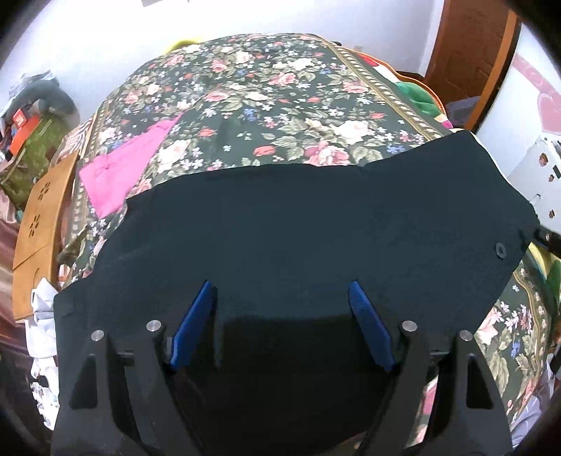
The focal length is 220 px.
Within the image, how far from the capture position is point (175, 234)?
0.522 feet

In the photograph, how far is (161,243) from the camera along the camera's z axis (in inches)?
6.14

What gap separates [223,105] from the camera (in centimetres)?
28.9

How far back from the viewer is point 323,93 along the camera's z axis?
352 mm

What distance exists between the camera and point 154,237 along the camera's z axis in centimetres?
16.1

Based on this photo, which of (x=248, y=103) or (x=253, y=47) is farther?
(x=253, y=47)

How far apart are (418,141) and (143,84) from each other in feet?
2.20

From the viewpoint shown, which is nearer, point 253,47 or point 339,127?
point 339,127

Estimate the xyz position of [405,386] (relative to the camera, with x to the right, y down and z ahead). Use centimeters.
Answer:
(3.6, 4.6, 4.2)

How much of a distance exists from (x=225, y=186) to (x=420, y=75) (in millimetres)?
2484

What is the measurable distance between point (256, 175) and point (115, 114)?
525 mm

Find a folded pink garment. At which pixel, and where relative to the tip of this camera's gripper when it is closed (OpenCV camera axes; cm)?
(123, 168), offset (-30.0, -14.3, 18.9)

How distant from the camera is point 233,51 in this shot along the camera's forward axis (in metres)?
0.44

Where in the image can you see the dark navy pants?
[298, 228]

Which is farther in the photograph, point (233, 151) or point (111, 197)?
point (111, 197)

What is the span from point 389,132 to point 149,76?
2.074 feet

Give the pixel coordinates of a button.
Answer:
[500,250]

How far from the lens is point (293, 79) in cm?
38.8

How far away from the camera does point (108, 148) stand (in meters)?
0.35

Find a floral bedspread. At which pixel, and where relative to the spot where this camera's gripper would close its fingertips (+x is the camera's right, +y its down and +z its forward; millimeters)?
(263, 98), offset (-31, -252, 192)

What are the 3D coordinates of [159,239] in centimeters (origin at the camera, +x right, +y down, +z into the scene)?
(-10.1, 1.1, 15.8)

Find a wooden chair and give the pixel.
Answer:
[39, 218]
